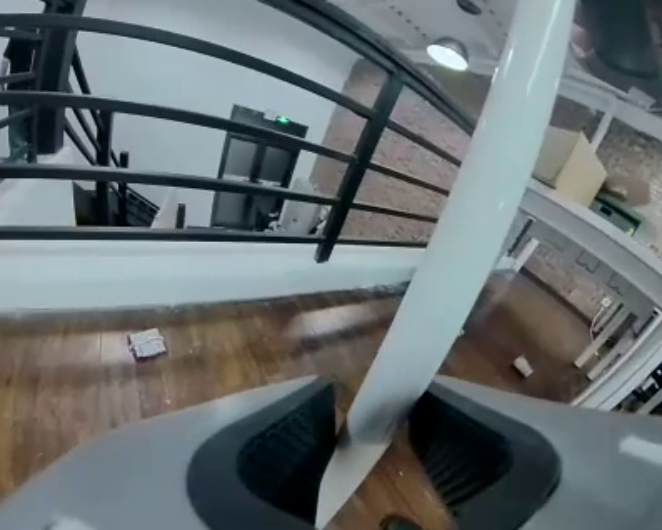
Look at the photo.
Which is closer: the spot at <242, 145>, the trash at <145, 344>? trash at <145, 344>
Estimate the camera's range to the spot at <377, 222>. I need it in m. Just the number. 5.103
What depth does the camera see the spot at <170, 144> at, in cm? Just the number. 477.5
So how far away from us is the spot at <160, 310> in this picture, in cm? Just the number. 77.0
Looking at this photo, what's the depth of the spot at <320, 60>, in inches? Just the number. 201.4
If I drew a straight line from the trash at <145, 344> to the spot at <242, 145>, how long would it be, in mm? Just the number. 6270
